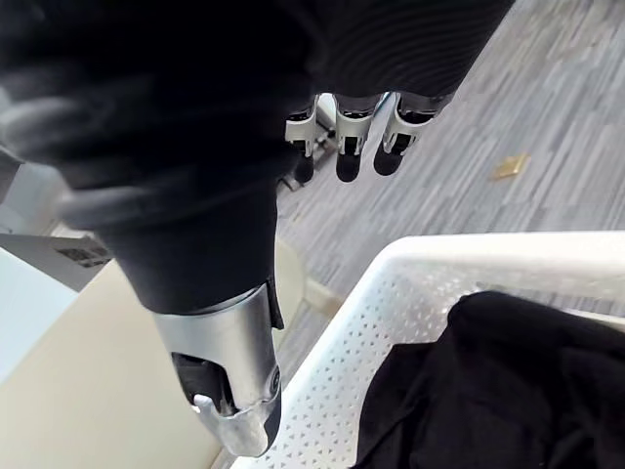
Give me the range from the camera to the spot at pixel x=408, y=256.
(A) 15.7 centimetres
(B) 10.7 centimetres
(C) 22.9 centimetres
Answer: C
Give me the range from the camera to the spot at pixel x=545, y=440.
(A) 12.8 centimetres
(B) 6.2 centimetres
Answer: A
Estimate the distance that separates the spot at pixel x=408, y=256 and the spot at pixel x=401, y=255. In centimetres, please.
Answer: 0.6 centimetres
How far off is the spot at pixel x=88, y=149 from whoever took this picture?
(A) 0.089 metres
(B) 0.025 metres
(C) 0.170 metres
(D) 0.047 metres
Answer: D
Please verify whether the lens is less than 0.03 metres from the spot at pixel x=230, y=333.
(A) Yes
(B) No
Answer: B
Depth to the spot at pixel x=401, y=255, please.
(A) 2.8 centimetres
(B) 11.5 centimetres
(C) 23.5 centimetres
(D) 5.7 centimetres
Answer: C
